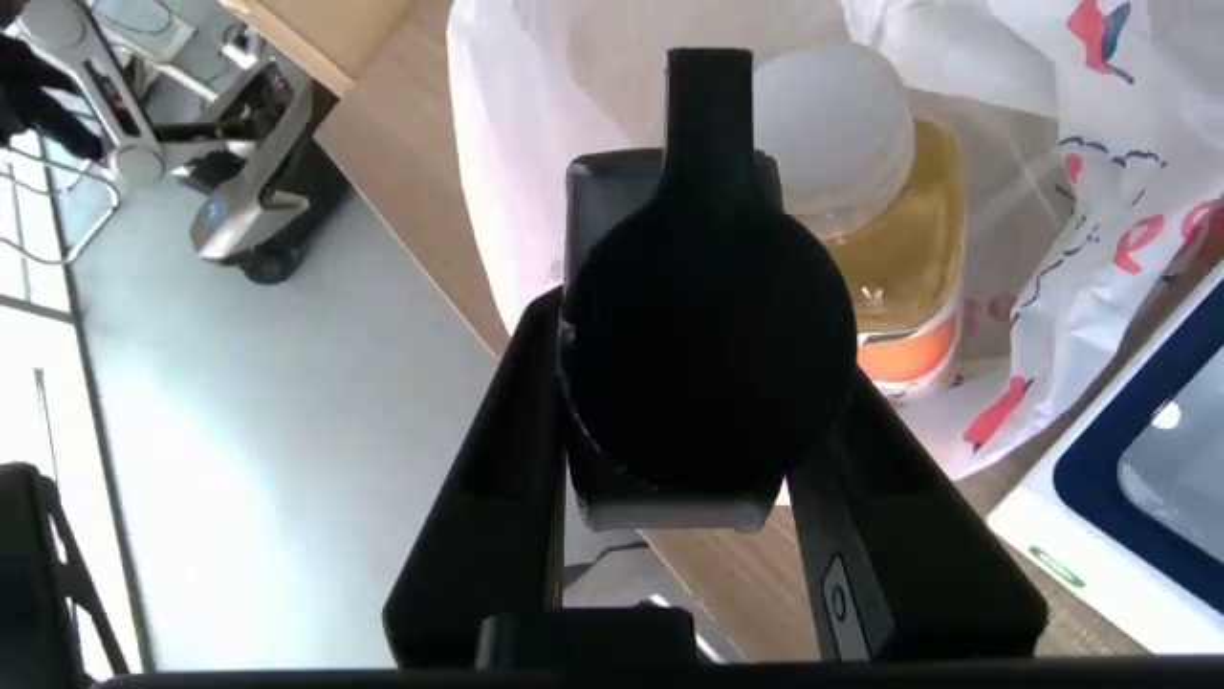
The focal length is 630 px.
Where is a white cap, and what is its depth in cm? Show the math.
Location: (830, 111)
Edge pixels: (812, 51), (859, 226)
Size in pixels = √((859 − 812)² + (226 − 51)²) = 181 px
Physical size ≈ 3.9 cm
Depth = focal length × physical size / size in pixels = 630 × 3.9 / 181 = 13.6 cm
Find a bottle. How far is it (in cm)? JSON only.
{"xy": [869, 161], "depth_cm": 12.8}
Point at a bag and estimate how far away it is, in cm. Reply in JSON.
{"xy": [1068, 85], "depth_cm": 19.9}
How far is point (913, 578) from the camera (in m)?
0.069
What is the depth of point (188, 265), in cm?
202.9
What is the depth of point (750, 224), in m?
0.071
